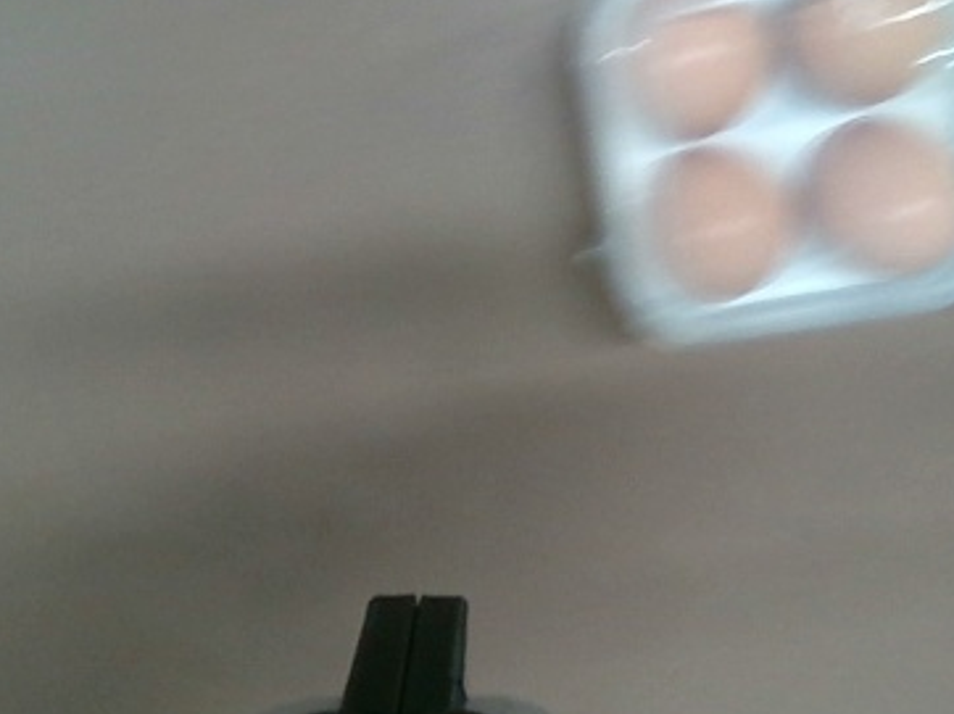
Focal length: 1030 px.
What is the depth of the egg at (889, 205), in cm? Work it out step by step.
Actual size ≈ 3.9 cm
Edges: (889, 122), (889, 270)
Apparent size = 270 - 122 = 148 px
Distance = focal length · actual size / apparent size = 1030 · 3.9 / 148 = 27.1 cm
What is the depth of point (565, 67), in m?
0.304
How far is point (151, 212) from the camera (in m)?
0.321
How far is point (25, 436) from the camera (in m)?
0.340
